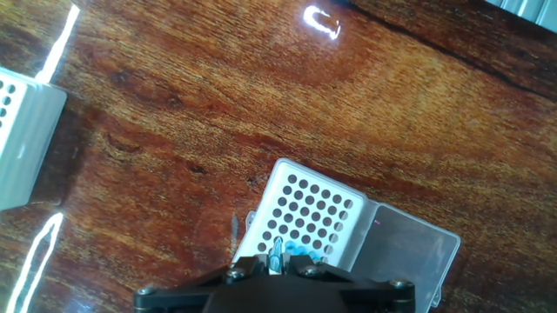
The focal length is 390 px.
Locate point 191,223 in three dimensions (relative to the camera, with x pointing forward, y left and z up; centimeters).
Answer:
(39.0, 8.8, -7.0)

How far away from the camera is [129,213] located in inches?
15.28

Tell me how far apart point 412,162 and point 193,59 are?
242 millimetres

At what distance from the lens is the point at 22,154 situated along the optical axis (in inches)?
13.90

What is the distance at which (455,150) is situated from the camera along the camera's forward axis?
1.304 feet

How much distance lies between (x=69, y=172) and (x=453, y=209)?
0.383m

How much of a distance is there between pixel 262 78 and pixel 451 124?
0.196 m

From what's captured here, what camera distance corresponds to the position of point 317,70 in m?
0.395

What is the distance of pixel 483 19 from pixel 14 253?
52.1cm

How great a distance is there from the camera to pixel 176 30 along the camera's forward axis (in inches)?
15.44

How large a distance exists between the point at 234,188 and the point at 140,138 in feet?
0.344

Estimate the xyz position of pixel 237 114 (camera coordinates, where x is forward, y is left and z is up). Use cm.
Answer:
(39.3, 4.4, 3.9)

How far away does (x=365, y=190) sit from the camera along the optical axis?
394mm

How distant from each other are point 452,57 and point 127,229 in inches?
14.42

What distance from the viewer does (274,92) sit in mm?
394

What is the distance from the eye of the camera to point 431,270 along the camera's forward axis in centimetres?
38.3

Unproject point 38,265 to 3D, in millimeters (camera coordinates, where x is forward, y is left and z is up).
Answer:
(385, 237, -110)

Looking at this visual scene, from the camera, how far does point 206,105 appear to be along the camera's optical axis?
392 millimetres
